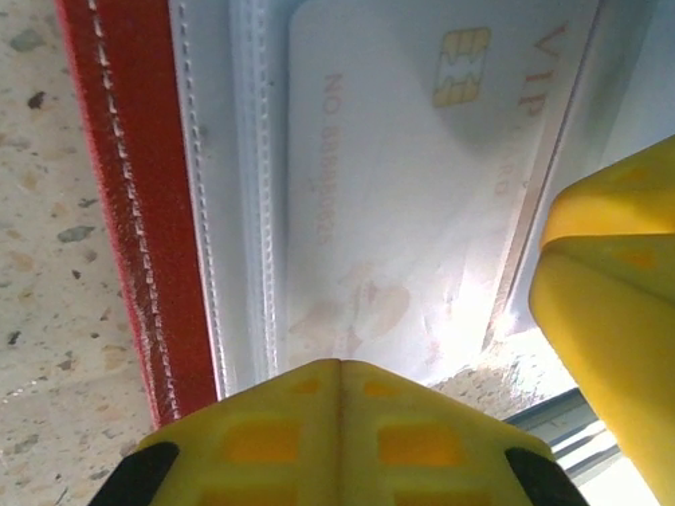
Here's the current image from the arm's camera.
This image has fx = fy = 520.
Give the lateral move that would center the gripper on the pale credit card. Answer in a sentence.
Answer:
In the left-right direction, the pale credit card is displaced from the claw by 1.3 centimeters right.
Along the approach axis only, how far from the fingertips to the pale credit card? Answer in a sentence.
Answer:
Ignoring sideways offset, the pale credit card is ahead of the fingertips along the approach axis by 1.0 centimeters.
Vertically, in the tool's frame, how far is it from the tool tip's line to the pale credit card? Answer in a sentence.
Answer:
In the gripper's frame, the pale credit card's up/down displacement from the approach line is 5.0 centimeters up.
